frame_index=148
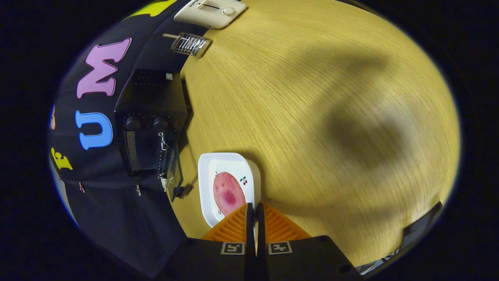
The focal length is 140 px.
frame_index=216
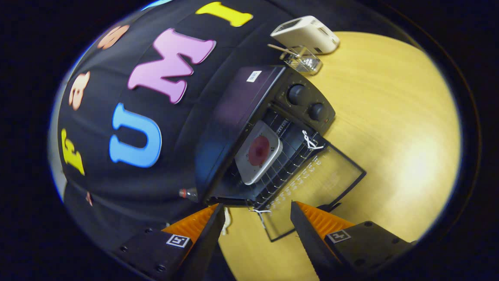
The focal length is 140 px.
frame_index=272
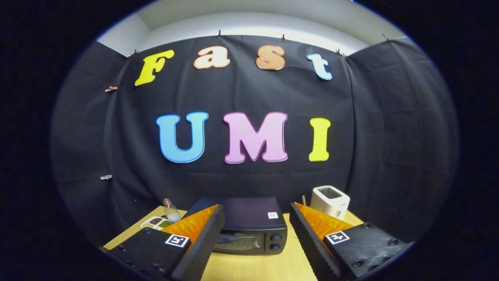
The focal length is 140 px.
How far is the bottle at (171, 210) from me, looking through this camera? 46.8 cm
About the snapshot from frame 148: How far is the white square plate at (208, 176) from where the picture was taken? 23.2 cm
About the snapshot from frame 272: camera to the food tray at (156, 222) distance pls 47.9 cm
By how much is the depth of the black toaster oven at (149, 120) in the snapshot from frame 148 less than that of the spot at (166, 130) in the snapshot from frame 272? 49.4 cm
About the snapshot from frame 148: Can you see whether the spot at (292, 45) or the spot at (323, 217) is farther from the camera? The spot at (292, 45)
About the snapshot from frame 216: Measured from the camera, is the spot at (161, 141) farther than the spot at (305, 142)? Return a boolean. True
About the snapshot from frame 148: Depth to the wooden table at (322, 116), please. 11.8 cm
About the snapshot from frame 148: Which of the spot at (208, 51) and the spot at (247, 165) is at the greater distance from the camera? The spot at (208, 51)
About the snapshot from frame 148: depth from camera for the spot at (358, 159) 9.2 cm
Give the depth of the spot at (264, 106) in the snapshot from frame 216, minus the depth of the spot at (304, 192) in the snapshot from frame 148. 5.9 cm
